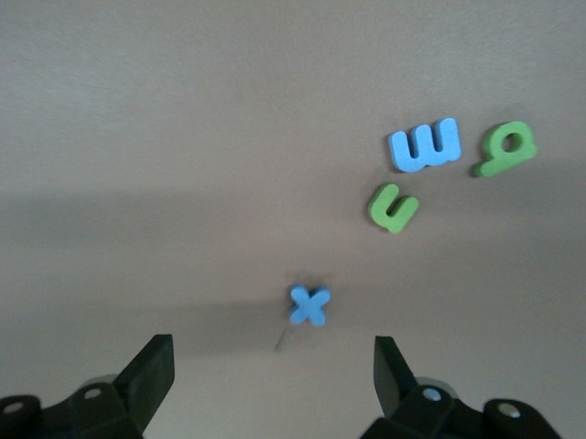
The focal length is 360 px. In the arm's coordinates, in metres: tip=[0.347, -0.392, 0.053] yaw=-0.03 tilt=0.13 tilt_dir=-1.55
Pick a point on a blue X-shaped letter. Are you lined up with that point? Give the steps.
Blue X-shaped letter: at (308, 305)
Going straight down, the gripper lands at: (278, 299)
Offset right in the image ≈ 0.019 m
Offset up in the image ≈ -0.001 m
Image right, in the arm's axes = (cos(yaw), sin(yaw)) = (cos(-0.03), sin(-0.03)) = (1.000, -0.030)
Image up, in the arm's axes = (-sin(yaw), cos(yaw)) = (0.030, 1.000)
Move = offset right × image right + offset up × image up = 0.019 × (1.000, -0.030) + (-0.001) × (0.030, 1.000) = (0.019, -0.002) m
New position = tip + move = (0.347, -0.392) + (0.019, -0.002) = (0.366, -0.394) m
Length of the move = √(0.019² + (-0.002)²) = 0.019 m
Lined up (within 0.02 m)? 0.019 < 0.02, so yes
